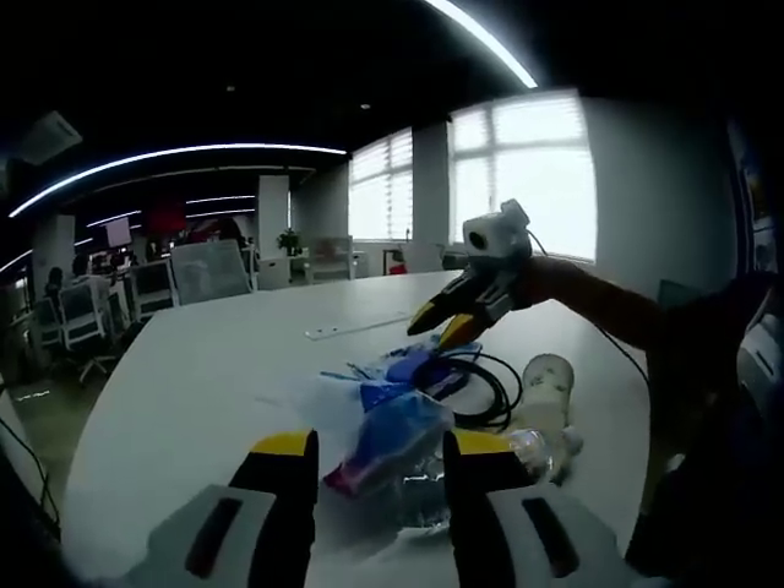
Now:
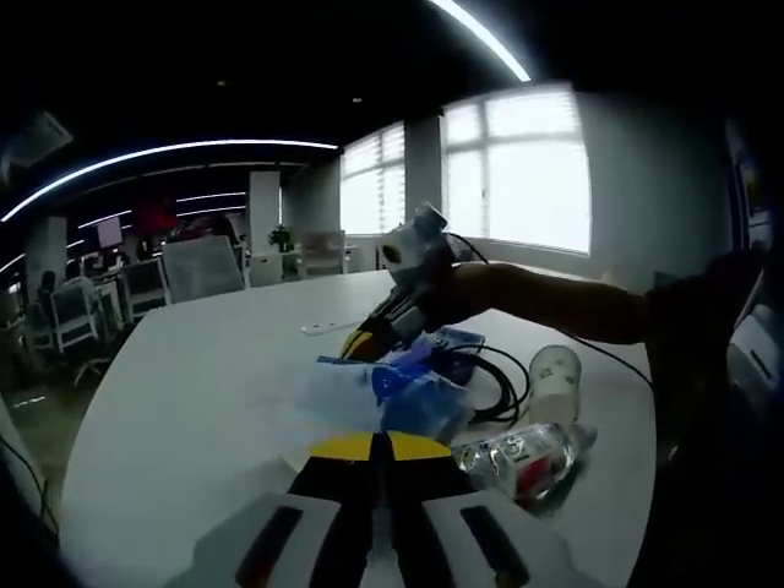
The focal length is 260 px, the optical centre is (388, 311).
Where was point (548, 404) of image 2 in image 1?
[536, 412]
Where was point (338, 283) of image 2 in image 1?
[345, 288]
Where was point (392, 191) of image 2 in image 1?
[400, 197]
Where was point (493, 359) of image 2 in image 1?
[488, 366]
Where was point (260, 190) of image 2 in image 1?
[269, 194]
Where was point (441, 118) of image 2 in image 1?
[449, 124]
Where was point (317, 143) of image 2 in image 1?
[326, 148]
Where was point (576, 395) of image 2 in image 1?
[567, 402]
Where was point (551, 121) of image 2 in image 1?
[558, 128]
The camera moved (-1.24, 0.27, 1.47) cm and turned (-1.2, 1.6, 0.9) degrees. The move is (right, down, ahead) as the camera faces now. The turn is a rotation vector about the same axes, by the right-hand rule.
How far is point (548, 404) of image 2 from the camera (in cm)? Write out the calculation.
In image 1: (536, 412)
Lens distortion: too large to triangulate
Estimated depth ≈ 20.7 cm
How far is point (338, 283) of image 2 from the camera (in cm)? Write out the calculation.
In image 1: (345, 288)
Lens distortion: small
With the camera's turn undone = (345, 288) rotated by (1.2, -1.6, -0.9) degrees = (337, 283)
Disparity in x = 337 - 338 = -1 px, too small to triangulate
Estimated depth ≈ 98.4 cm
